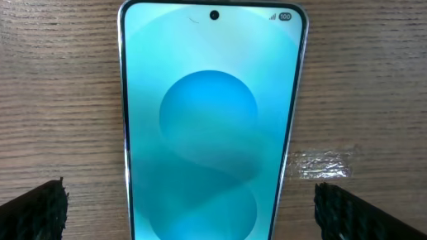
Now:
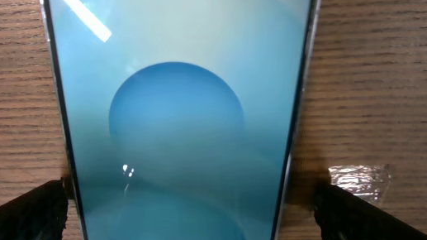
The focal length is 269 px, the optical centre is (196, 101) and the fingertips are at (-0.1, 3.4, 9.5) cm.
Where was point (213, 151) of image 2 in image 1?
[234, 136]
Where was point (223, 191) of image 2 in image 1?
[239, 166]
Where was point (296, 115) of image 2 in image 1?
[292, 109]
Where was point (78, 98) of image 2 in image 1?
[139, 96]
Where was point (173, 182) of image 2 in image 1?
[204, 160]
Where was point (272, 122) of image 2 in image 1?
[276, 113]
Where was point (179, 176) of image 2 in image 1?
[209, 155]
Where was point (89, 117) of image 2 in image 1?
[145, 111]
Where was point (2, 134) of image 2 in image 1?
[68, 126]
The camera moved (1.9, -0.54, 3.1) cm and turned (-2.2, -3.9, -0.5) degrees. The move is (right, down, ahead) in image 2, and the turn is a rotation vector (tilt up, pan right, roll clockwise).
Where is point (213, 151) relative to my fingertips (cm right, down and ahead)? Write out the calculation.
Same point in image 1: (234, 136)
Lens distortion: small
Without the rotation = (234, 136) rotated by (2.2, 3.9, 0.5) degrees = (252, 126)
Shift in x = 252 − 213 = 39 px
Pixels from centre = 252 − 196 = 56 px
Depth = (focal length × move right − pixels from centre × move ahead) / shift = (269 × 1.9 − 56 × 3.1) / 39 = (511.1 − 173.6) / 39 = 337.5 / 39 = 8.7 cm
Right of the camera = (x − centre x) × depth / focal length = (213 − 196) × 8.7 / 269 = 0.5 cm
Down from the camera = (y − centre y) × depth / focal length = (151 − 101) × 8.7 / 269 = 1.6 cm
From the fingertips = (right, down, depth) − fingertips = (0.5, 1.6, 8.7) − (-0.1, 3.4, 9.5) = (0.6, -1.8, -0.8) cm
Would the fingertips close on that exact spot? no
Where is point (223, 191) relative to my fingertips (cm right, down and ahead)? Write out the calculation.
Same point in image 1: (239, 166)
Lens distortion: small
Without the rotation = (239, 166) rotated by (2.2, 3.9, 0.5) degrees = (257, 156)
Shift in y = 156 − 191 = -35 px
Pixels from centre = 156 − 101 = 55 px
Depth = (focal length × move down − pixels from centre × move ahead) / shift = (269 × (-0.54) − 55 × 3.1) / (-35) = (-145.26 − 170.5) / (-35) = -315.76 / (-35) = 9.0 cm
Right of the camera = (x − centre x) × depth / focal length = (223 − 196) × 9.0 / 269 = 0.9 cm
Down from the camera = (y − centre y) × depth / focal length = (191 − 101) × 9.0 / 269 = 3.0 cm
From the fingertips = (right, down, depth) − fingertips = (0.9, 3.0, 9.0) − (-0.1, 3.4, 9.5) = (1.0, -0.4, -0.5) cm
Would the fingertips close on that exact spot? yes
